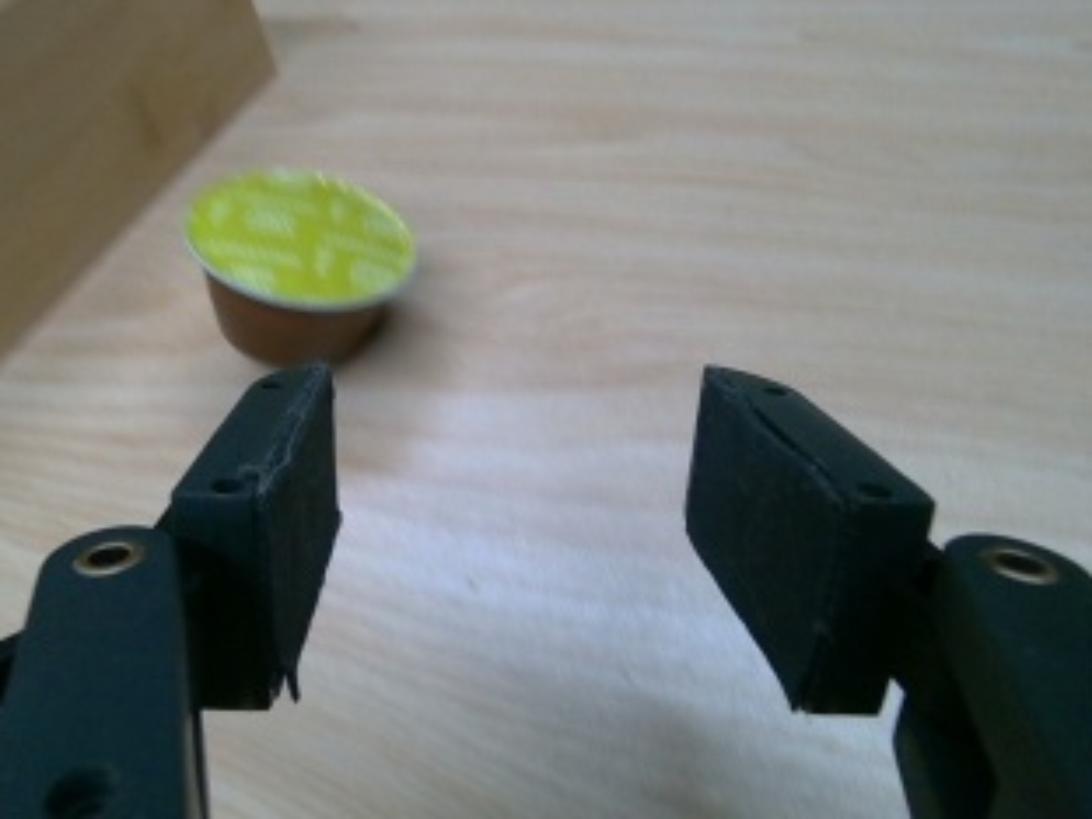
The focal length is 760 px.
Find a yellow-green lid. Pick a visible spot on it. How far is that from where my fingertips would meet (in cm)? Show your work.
Where the fingertips would meet: pixel (513, 443), depth ≈ 11.2 cm
Yellow-green lid: pixel (299, 239), depth ≈ 17.3 cm
Forward = object depth − fingertip depth = 17.3 − 11.2 = 6.1 cm
Right of the fingertips ≈ -4.4 cm
Down from the fingertips ≈ -4.3 cm
Straight-line distance = √(forward² + right² + down²) = √(6.1² + (-4.4)² + (-4.3)²) = 8.7 cm
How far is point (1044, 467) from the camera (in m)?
0.14
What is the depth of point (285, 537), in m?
0.08
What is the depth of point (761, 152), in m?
0.22
